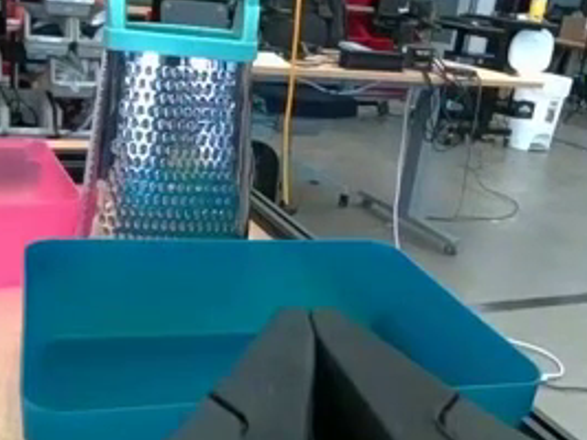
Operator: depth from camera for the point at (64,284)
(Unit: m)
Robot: 0.44 meters
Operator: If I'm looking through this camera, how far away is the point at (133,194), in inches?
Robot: 21 inches
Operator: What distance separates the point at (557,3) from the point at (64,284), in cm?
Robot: 562 centimeters
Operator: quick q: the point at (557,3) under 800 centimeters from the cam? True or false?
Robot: true
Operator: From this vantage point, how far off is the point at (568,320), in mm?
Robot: 2654 millimeters
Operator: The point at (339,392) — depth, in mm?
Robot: 83 millimeters
